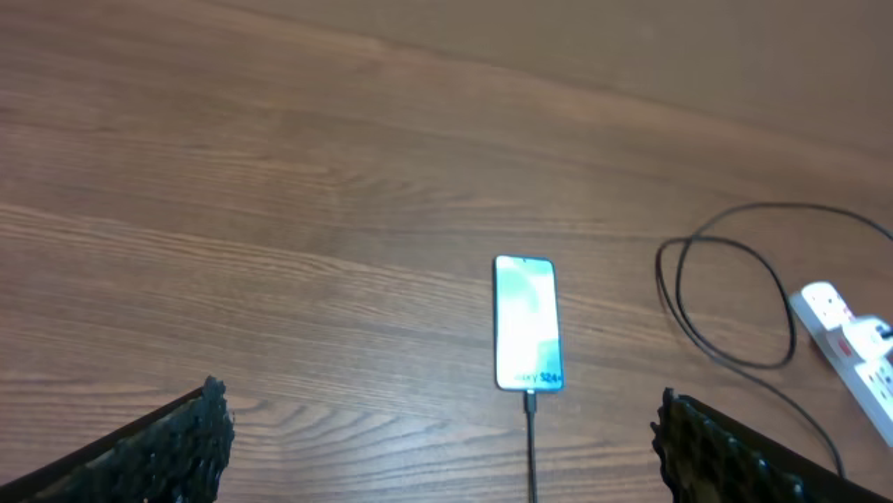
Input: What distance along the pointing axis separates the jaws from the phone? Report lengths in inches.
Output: That'd be 15.1 inches.
